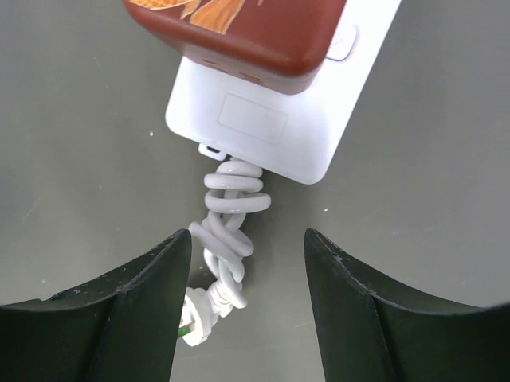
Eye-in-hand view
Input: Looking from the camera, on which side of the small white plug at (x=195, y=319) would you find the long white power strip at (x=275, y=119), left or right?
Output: right
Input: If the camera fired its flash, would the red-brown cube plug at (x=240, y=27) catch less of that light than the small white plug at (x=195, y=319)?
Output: no
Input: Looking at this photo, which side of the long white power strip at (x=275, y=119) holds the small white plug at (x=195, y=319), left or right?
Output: left
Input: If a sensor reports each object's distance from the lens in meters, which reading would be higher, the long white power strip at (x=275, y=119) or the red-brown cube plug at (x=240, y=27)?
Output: the long white power strip
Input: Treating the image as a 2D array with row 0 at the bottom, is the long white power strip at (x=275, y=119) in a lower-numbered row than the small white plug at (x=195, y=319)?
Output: no
